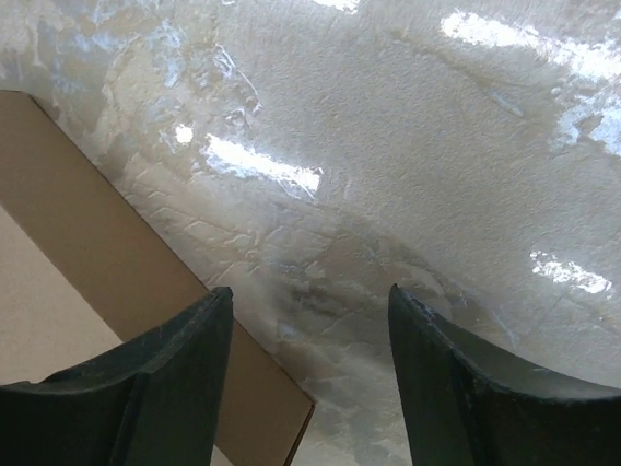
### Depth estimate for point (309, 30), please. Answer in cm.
approx. 13.6 centimeters

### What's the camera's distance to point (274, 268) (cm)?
approx. 16.6 centimeters

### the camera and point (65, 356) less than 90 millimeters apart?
no

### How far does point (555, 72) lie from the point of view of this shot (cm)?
approx. 11.7 centimeters

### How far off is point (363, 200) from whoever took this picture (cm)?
approx. 14.6 centimeters

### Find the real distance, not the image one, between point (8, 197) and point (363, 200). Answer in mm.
approx. 116 millimeters

